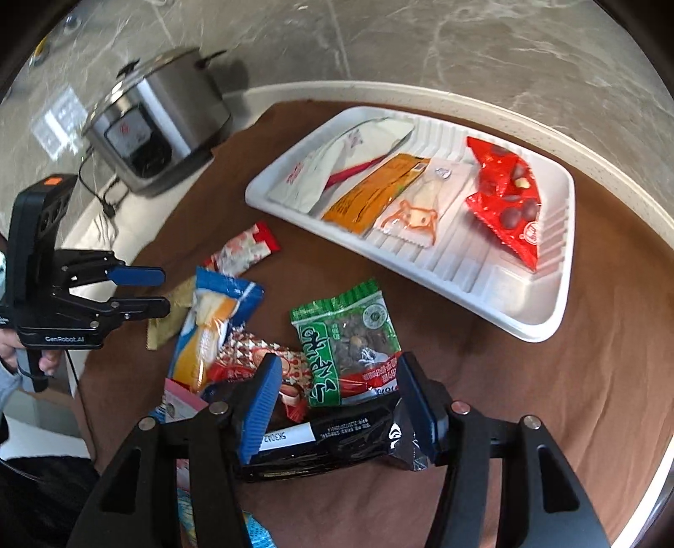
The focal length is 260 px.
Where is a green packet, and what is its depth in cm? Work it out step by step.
Location: (347, 335)
Opposite edges: (307, 359), (394, 330)
Span in the image = √((394 - 307)² + (359 - 330)²) = 92 px
Physical span ≈ 5.6 cm
Distance = focal length · physical span / span in the image = 260 · 5.6 / 92 = 15.8 cm
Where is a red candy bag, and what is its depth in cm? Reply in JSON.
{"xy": [506, 200], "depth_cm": 13.6}
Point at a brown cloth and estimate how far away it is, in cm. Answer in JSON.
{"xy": [378, 505], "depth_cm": 11.2}
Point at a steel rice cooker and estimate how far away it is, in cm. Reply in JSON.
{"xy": [160, 120], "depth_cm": 24.2}
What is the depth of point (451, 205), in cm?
19.9
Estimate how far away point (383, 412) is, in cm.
12.1
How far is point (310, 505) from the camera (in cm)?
11.8
